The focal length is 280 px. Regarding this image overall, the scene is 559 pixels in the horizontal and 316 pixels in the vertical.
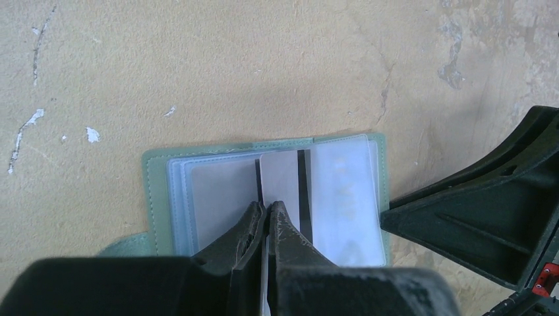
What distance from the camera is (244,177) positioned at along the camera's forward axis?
0.536 feet

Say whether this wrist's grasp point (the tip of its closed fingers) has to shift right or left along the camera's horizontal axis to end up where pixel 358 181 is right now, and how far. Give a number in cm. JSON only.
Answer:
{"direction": "right", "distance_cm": 5.9}

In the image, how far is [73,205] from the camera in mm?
130

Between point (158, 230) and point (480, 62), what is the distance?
12.02 inches

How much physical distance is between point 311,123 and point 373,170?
0.060 m

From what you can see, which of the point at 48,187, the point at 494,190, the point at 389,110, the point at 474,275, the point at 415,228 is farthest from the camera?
the point at 474,275

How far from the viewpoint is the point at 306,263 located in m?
0.075

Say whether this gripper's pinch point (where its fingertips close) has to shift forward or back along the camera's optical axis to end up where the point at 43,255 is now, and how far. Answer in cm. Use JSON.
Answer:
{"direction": "back", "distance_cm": 2.2}

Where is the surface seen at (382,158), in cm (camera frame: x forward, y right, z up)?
(21.5, 7.5, 0.2)

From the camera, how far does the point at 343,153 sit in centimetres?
19.2

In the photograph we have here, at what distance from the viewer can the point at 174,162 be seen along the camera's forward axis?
0.147m

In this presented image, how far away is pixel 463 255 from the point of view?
0.176 meters

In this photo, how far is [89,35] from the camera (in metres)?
0.129

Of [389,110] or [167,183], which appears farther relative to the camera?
[389,110]

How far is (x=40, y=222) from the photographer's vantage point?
4.92 inches

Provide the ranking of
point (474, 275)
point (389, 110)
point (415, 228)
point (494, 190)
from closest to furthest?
1. point (494, 190)
2. point (415, 228)
3. point (389, 110)
4. point (474, 275)

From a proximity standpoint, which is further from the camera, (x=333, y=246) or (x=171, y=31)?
(x=333, y=246)

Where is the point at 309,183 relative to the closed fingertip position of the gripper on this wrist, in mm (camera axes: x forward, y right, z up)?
(31, 24, 11)

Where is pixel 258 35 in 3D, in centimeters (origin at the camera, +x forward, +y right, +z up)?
(16.6, -1.5, 7.3)

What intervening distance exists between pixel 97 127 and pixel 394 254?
8.67 inches

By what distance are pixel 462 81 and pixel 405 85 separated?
75 mm

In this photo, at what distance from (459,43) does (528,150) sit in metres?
0.134

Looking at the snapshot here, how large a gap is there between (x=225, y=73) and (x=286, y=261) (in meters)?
0.117

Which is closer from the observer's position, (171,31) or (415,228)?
(171,31)

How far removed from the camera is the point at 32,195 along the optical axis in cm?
12.3

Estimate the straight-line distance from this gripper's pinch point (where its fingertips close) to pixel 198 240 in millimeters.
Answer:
43

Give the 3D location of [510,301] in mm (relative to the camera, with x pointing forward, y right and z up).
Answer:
(311, 252, -157)
